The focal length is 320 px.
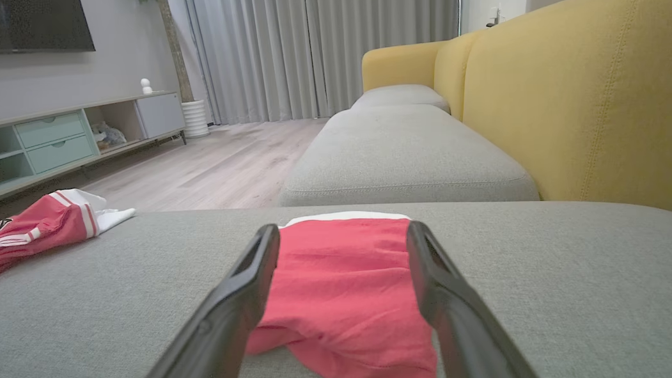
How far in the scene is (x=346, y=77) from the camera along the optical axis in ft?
12.072

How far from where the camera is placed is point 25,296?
32.6cm

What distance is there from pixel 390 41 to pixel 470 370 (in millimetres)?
3823

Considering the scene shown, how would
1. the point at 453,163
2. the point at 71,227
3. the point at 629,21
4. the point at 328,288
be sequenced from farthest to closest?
the point at 453,163, the point at 629,21, the point at 71,227, the point at 328,288

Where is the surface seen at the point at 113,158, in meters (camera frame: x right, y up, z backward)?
(-1.990, 0.274, -2.818)

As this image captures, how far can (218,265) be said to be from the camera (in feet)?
1.102

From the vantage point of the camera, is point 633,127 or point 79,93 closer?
point 633,127

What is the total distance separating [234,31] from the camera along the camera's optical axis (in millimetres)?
3688

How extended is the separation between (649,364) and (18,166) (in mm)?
2600

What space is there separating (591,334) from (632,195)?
460 millimetres

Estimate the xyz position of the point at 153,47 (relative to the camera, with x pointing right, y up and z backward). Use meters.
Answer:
(-1.792, 1.384, -3.140)

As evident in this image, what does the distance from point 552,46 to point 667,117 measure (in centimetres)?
26.7

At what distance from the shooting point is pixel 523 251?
1.037ft

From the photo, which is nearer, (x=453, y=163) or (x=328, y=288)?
(x=328, y=288)

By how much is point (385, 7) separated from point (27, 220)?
3651 millimetres

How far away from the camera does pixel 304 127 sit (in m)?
3.310

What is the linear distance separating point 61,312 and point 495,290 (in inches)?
16.00

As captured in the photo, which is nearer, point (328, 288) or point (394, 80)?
point (328, 288)

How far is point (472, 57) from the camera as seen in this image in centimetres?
139.3

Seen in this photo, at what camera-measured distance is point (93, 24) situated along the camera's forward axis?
2.515 m

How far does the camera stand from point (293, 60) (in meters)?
3.703

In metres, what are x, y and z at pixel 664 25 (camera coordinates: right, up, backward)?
(0.479, 0.239, -0.442)

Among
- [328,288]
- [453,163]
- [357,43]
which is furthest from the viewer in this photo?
[357,43]
